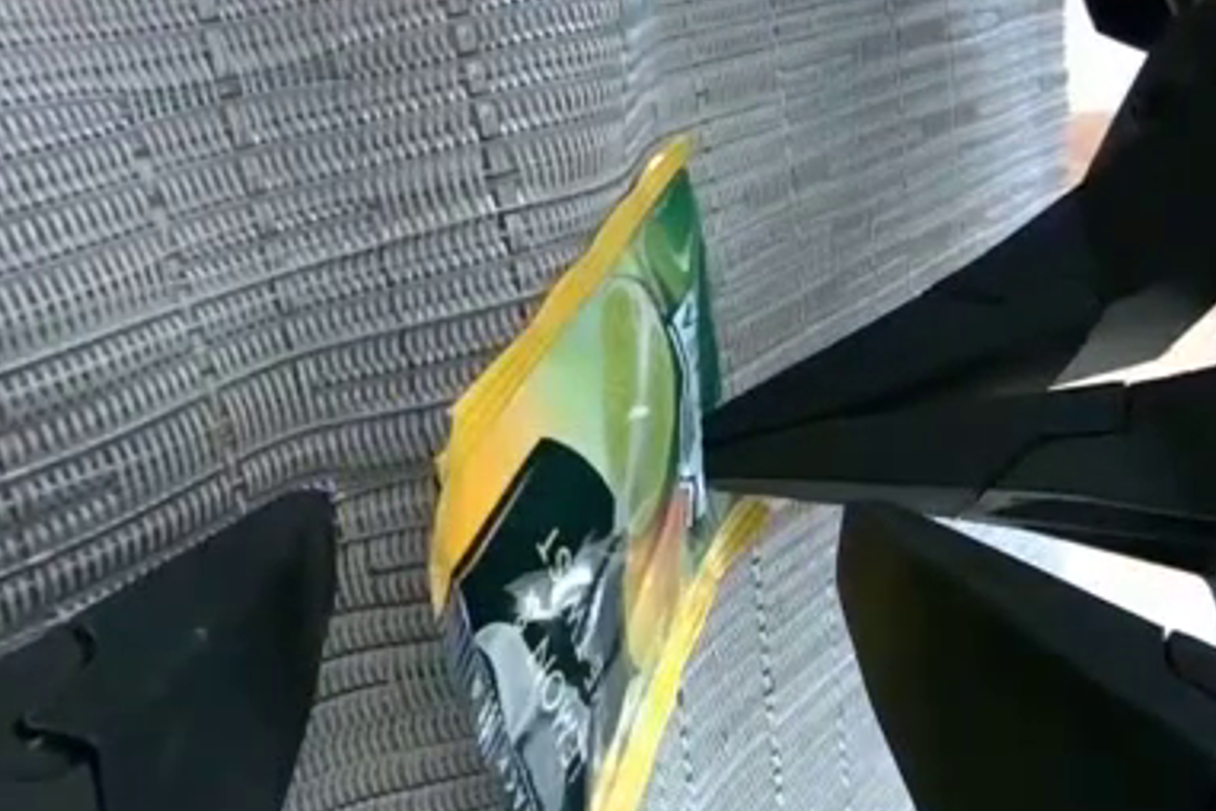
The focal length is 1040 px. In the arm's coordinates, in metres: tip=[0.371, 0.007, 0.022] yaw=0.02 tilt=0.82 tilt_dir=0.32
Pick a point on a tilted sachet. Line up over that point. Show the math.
Tilted sachet: pixel (579, 553)
Going straight down, the gripper lands at: (543, 532)
Error right in the picture ≈ 0.006 m
Error up in the picture ≈ -0.004 m
Picture right, in the arm's axes = (cos(yaw), sin(yaw)) = (cos(0.02), sin(0.02)) = (1.000, 0.020)
Picture up, in the arm's axes = (-sin(yaw), cos(yaw)) = (-0.020, 1.000)
Move = error right · picture right + error up · picture up = 0.006 · (1.000, 0.020) + (-0.004) · (-0.020, 1.000) = (0.006, -0.004) m
Target = tip + move = (0.371, 0.007) + (0.006, -0.004) = (0.377, 0.003) m
Distance to move = √(0.006² + (-0.004)²) = 0.007 m
Lined up before the move (within 0.02 m)? 0.007 < 0.02, so yes
